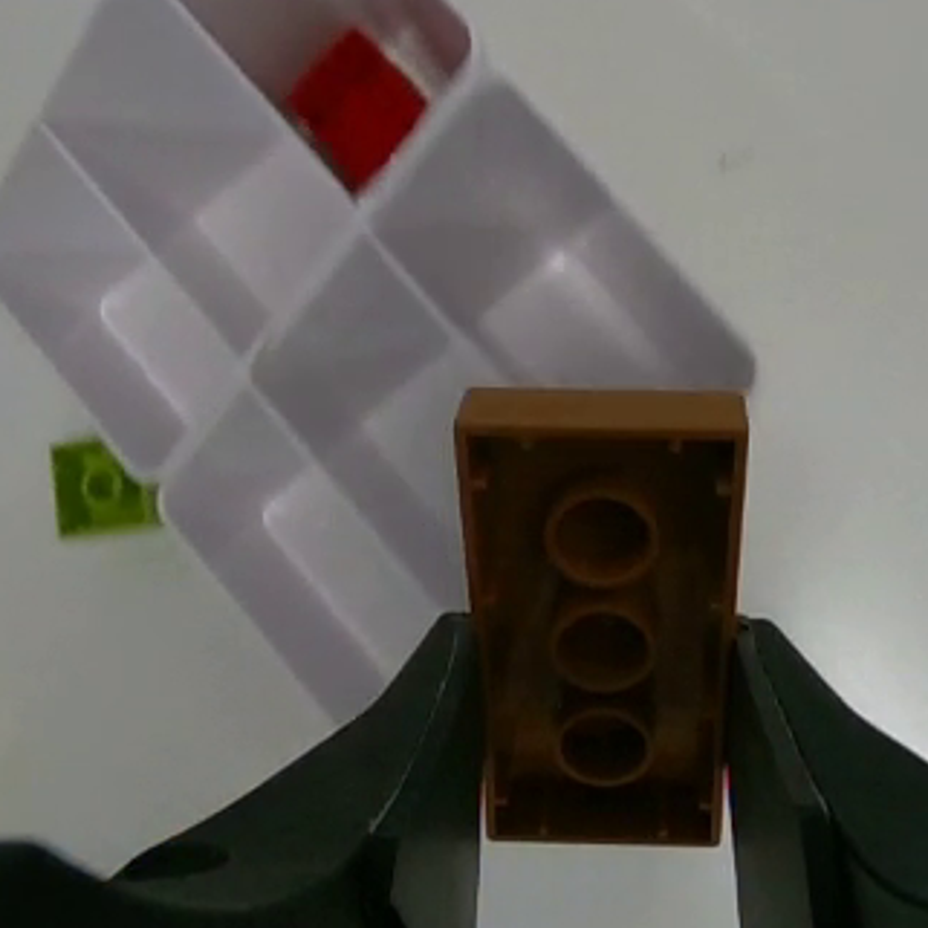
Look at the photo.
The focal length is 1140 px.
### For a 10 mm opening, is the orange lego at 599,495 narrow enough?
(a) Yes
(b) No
(b)

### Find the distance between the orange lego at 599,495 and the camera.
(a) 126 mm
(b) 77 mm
(a)

